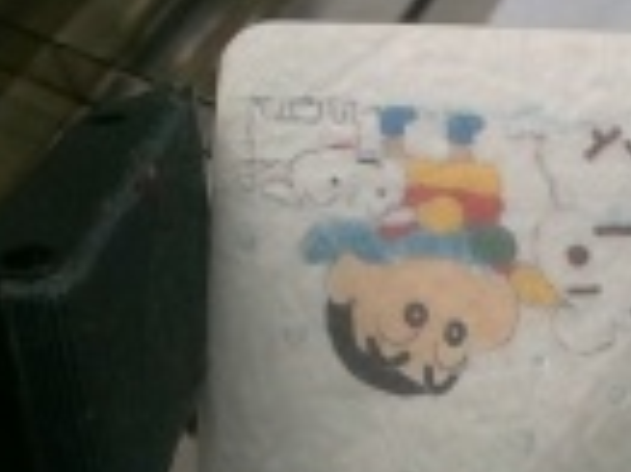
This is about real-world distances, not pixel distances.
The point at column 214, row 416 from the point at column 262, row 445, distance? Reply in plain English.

Around 0.2 inches.

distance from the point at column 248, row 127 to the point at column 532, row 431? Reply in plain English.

Approximately 1.4 inches.

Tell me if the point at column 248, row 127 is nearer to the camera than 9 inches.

Yes

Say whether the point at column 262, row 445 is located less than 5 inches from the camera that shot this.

Yes

